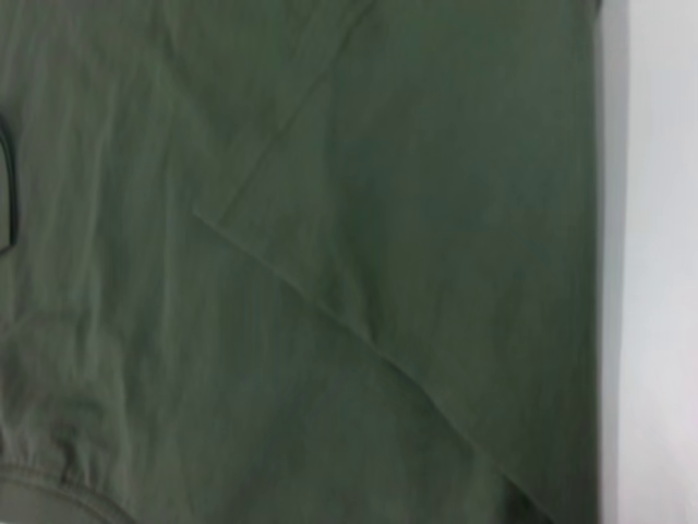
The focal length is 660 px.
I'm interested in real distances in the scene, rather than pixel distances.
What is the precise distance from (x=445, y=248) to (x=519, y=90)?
0.063 m

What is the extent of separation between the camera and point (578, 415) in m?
0.208

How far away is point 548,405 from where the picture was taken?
212 millimetres

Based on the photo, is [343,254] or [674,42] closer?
[674,42]

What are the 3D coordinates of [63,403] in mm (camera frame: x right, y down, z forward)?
(-143, 69, 327)

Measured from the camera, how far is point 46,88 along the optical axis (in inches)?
15.59

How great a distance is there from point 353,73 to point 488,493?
174mm

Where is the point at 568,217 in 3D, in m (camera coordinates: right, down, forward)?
(0.071, -0.015, 0.222)

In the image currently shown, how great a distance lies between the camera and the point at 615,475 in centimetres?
20.0

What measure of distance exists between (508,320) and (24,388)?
0.842ft

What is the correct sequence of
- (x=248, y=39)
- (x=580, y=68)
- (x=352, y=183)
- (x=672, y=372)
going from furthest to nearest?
(x=248, y=39) > (x=352, y=183) > (x=580, y=68) > (x=672, y=372)

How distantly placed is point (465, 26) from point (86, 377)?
0.236m

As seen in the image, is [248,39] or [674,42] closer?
[674,42]

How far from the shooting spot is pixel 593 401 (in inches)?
8.12

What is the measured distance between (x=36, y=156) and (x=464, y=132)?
0.862 feet

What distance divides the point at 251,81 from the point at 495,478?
20.7 cm

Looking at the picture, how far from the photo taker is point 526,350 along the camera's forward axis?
0.219 meters

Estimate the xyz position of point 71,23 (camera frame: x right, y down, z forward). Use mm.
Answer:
(-170, -144, 399)

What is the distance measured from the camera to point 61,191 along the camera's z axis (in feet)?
1.199

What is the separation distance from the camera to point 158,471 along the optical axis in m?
0.288

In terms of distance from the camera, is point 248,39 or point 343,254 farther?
point 248,39

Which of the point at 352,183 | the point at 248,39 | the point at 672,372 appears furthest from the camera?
the point at 248,39

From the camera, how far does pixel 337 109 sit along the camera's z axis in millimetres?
282
